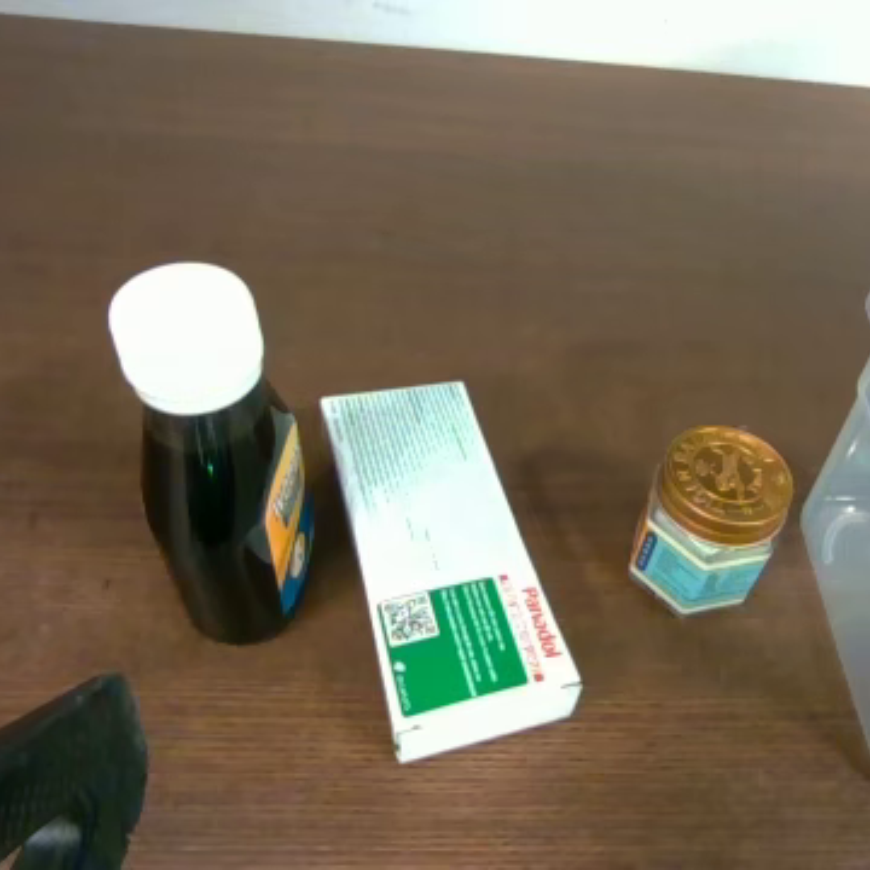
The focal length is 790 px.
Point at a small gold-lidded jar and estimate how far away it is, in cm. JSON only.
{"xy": [723, 486], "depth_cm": 23.0}
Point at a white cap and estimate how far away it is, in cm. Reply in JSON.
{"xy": [180, 312], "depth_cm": 17.1}
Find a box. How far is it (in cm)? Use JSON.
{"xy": [482, 677], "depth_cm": 20.7}
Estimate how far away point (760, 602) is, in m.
0.26
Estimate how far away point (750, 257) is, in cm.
41.0
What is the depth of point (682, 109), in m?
0.53
